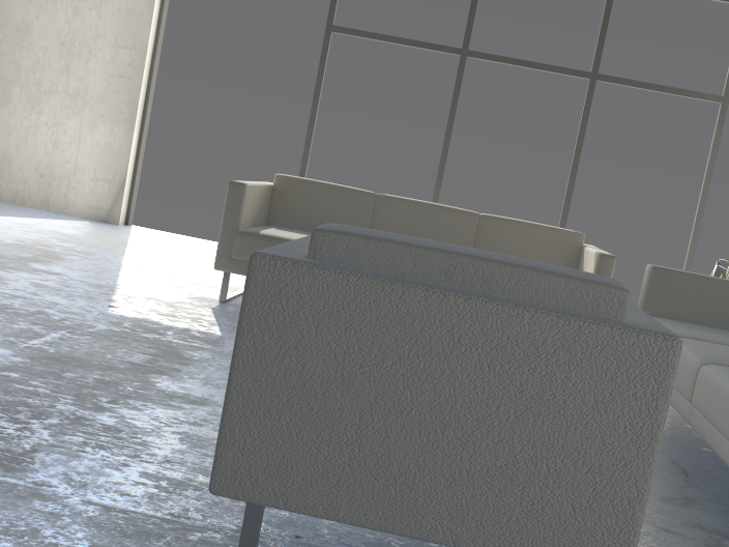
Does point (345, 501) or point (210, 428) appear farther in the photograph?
point (210, 428)

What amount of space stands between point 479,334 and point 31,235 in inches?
181

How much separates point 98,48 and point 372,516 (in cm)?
602

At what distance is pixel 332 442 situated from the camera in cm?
159

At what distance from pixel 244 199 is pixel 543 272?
3.02 metres

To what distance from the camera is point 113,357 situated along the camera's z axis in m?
3.07

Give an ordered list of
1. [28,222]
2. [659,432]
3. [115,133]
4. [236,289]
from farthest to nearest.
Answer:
1. [115,133]
2. [28,222]
3. [236,289]
4. [659,432]

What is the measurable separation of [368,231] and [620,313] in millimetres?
471

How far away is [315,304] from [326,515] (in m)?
0.37

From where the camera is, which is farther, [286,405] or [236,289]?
[236,289]

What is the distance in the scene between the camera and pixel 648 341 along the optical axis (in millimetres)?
1515

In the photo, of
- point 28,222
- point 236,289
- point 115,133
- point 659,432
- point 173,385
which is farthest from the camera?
point 115,133

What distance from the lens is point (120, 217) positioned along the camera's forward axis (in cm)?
698

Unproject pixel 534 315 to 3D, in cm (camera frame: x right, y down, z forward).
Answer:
(29, 7, 153)

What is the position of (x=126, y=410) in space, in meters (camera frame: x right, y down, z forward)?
(-0.65, 0.37, 2.53)

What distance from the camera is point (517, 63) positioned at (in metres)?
6.69

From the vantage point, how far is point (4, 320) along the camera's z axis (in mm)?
3305

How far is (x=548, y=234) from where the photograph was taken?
486cm

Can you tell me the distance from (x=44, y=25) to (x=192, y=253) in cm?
225

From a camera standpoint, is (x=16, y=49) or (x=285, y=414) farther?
(x=16, y=49)

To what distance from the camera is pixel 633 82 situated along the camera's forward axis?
6.61m

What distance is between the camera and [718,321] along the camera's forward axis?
13.1 feet

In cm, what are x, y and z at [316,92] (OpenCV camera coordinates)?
(-36, -135, 688)
